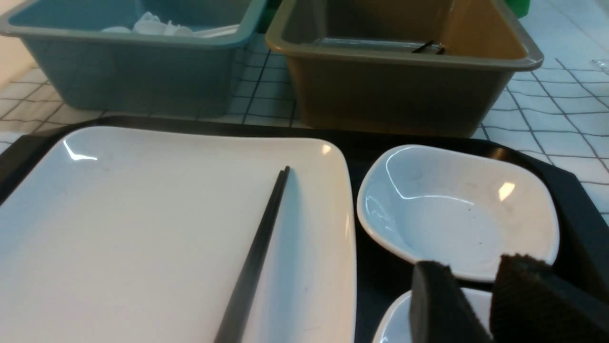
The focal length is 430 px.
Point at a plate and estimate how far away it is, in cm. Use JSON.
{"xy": [134, 208], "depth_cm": 32.0}
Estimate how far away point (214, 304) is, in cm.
25.8
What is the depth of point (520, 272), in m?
0.099
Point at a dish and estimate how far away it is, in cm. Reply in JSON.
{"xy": [455, 208], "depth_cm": 32.4}
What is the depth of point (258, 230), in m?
0.302
